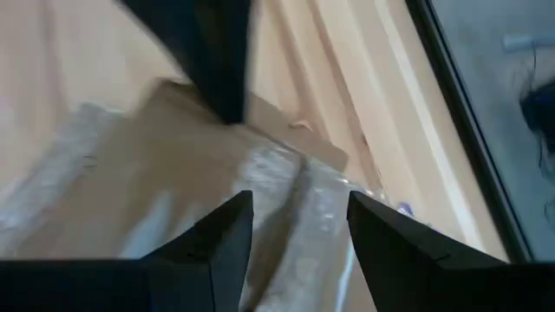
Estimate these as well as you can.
Which has the lower depth value, the surface at (162, 185) or the surface at (244, 27)? Tell me briefly.

Looks like the surface at (244, 27).

Let me know the depth of the surface at (169, 275). Answer in inches. Tell me briefly.

Its depth is about 1.5in.

How much more depth does the surface at (532, 128) have than the surface at (66, 14) in inches? Tell me briefly.

By about 64.4in.

Estimate the camera's range to the surface at (252, 91). Answer in inches. Tell me briefly.

Approximately 11.1in.

What distance is the surface at (225, 211) from the camera at in inches? Tell me briefly.

The surface at (225, 211) sits about 3.2in away.

